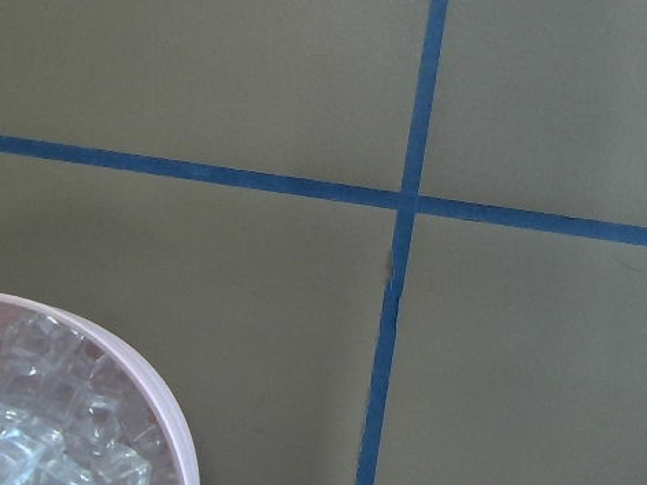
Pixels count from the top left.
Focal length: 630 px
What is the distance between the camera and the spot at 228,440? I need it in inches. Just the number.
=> 14.3
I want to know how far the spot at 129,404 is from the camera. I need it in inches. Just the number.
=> 12.3
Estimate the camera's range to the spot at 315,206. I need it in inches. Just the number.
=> 14.3
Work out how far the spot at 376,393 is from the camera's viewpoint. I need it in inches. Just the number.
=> 14.0
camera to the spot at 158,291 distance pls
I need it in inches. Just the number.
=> 14.6
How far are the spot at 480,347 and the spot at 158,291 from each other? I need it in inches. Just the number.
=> 7.3
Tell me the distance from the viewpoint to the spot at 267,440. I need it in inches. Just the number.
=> 14.2
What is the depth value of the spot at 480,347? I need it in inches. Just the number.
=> 13.8
